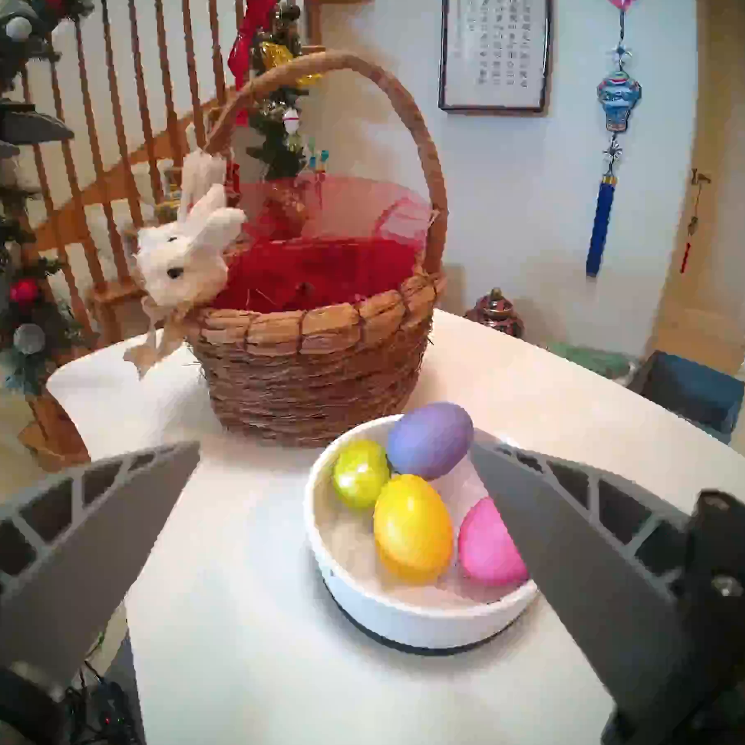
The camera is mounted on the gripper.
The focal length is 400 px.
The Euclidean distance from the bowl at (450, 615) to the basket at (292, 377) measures 17 centimeters.
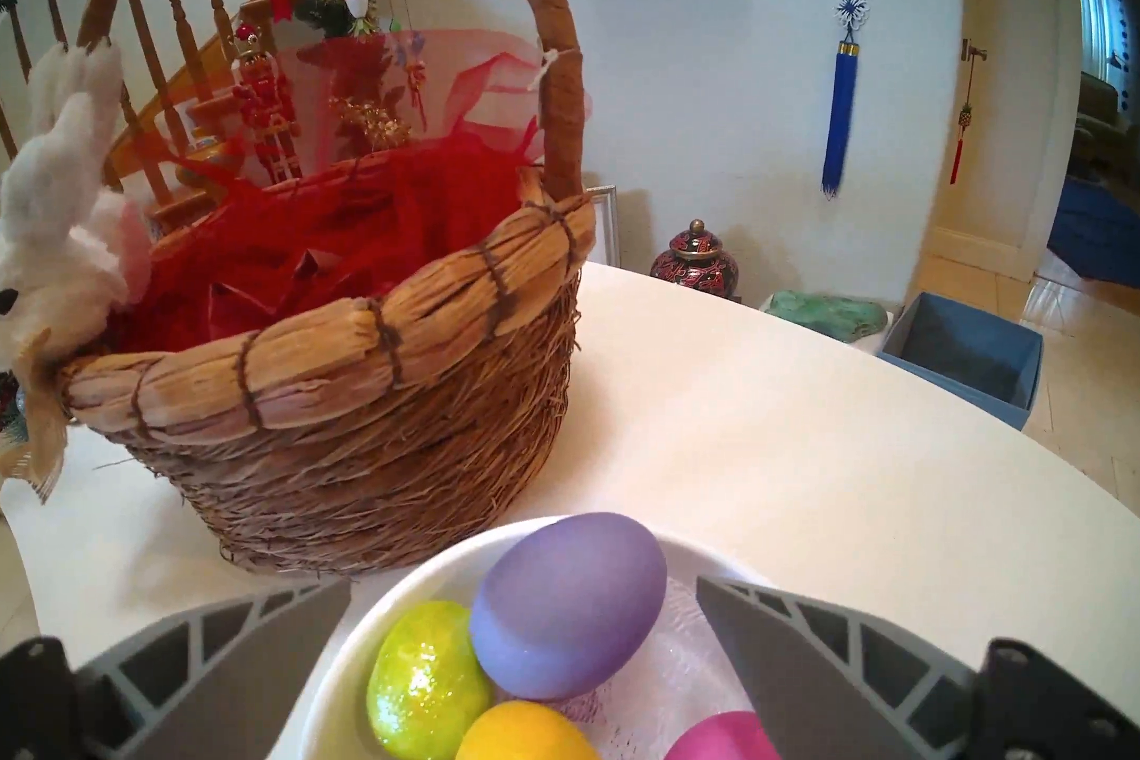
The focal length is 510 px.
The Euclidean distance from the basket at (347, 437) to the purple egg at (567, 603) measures 9 centimeters.
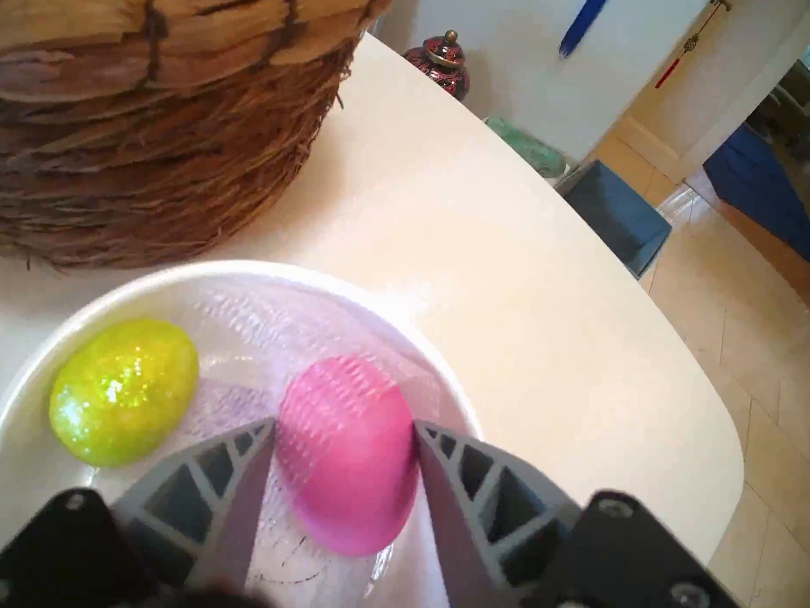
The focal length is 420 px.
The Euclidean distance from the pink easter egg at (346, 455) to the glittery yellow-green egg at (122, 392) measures 6 centimeters.
